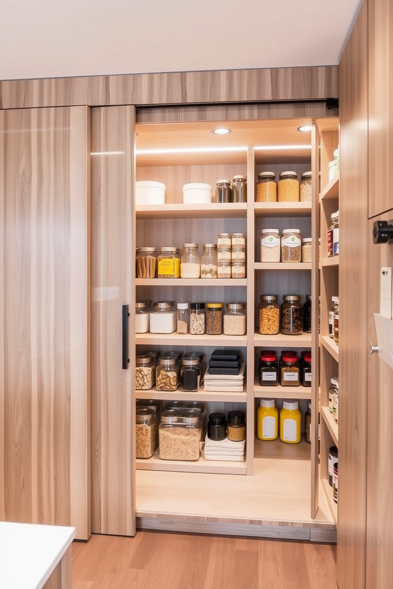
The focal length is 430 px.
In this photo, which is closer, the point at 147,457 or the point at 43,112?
the point at 43,112

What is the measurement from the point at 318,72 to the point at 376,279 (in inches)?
46.1

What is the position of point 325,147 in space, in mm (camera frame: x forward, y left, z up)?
(2305, -692, 791)

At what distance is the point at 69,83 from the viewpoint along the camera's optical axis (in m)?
2.05

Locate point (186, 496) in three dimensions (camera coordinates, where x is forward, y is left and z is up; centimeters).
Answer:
(224, 5, -105)

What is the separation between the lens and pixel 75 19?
5.09 feet

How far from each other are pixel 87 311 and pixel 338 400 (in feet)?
3.96

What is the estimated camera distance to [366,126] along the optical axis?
1.35 m

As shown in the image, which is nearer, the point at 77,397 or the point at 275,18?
the point at 275,18

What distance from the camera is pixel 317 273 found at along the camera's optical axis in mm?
2027

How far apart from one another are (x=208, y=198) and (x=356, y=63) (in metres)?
1.19

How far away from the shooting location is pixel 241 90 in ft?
6.44

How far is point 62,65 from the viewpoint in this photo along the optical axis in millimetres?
1921

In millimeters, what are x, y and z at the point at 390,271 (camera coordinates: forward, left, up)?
(1094, -494, 58)

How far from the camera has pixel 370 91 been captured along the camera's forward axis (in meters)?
1.31

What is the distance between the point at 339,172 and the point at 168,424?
1.68 m

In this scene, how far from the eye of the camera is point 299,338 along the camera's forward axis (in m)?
2.44

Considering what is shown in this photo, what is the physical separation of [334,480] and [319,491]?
26 centimetres

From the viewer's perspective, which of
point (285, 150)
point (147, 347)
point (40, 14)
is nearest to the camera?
point (40, 14)

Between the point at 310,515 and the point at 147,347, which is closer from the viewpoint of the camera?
the point at 310,515

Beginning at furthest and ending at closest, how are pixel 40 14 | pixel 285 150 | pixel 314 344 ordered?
pixel 285 150 > pixel 314 344 > pixel 40 14

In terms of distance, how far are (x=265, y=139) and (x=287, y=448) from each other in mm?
1875

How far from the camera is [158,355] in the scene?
9.25ft
